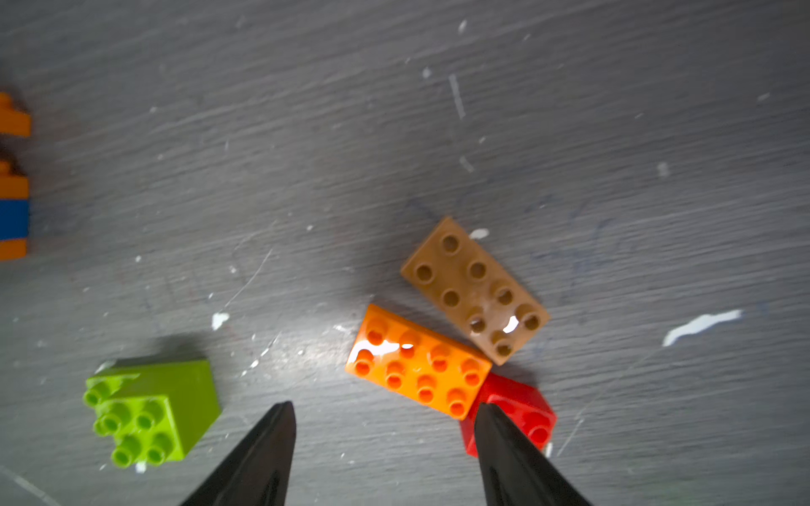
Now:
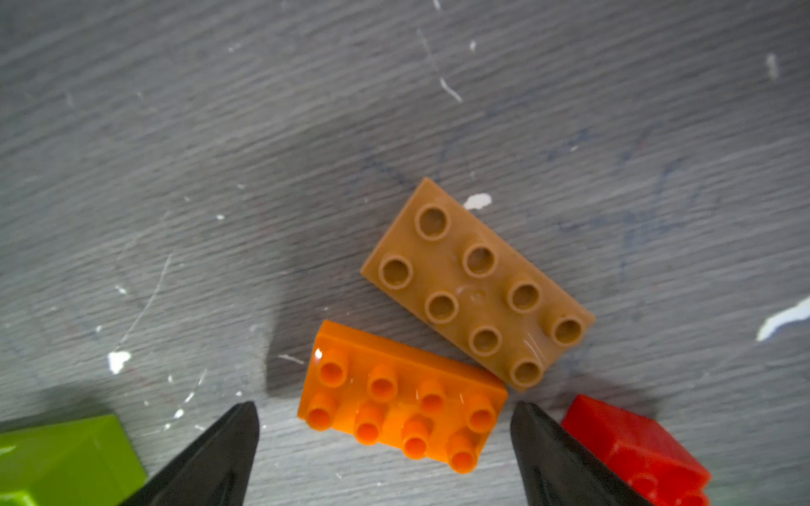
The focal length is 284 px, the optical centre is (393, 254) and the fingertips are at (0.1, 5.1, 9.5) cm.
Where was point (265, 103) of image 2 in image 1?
[349, 160]
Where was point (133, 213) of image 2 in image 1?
[252, 219]
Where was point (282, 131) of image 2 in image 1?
[358, 178]
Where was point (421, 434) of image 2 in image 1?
[430, 387]
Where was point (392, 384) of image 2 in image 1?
[414, 350]
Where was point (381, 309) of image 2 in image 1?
[409, 299]
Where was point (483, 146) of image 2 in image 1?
[485, 199]
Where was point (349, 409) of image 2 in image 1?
[383, 365]
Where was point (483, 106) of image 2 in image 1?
[486, 176]
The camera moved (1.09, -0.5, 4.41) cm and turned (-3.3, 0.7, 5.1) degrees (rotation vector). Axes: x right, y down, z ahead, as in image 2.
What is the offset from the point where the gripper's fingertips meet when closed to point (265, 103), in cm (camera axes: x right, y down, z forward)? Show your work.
Same point in image 1: (349, 160)
Lens distortion: small
Without the rotation = (349, 160) rotated by (3.3, -0.7, -5.1) degrees = (335, 146)
Disparity in x = 335 − 265 = 70 px
Pixels from centre = 335 − 393 = -58 px
Depth = (focal length × move right − pixels from centre × move ahead) ÷ disparity = (284 × 1.09 − (-58) × 4.41) ÷ 70 = (309.56 − (-255.78)) ÷ 70 = 565.34 ÷ 70 = 8.1 cm
Right of the camera ≈ -3.7 cm
Down from the camera ≈ -4.0 cm
From the fingertips = (right, down, depth) − fingertips = (-3.7, -4.0, 8.1) − (0.1, 5.1, 9.5) = (-3.8, -9.1, -1.4) cm
Between the fingers? no
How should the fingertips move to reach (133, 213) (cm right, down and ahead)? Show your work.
Same point in image 1: (252, 219)
Lens distortion: small
Without the rotation = (252, 219) rotated by (3.3, -0.7, -5.1) degrees = (243, 215)
Disparity in x = 243 − 133 = 110 px
Pixels from centre = 243 − 393 = -150 px
Depth = (focal length × move right − pixels from centre × move ahead) ÷ disparity = (284 × 1.09 − (-150) × 4.41) ÷ 110 = (309.56 − (-661.5)) ÷ 110 = 971.06 ÷ 110 = 8.8 cm
Right of the camera = (x − centre x) × depth ÷ focal length = (133 − 393) × 8.8 ÷ 284 = -8.1 cm
Down from the camera = (y − centre y) × depth ÷ focal length = (213 − 254) × 8.8 ÷ 284 = -1.3 cm
From the fingertips = (right, down, depth) − fingertips = (-8.1, -1.3, 8.8) − (0.1, 5.1, 9.5) = (-8.2, -6.4, -0.7) cm
Between the fingers? no
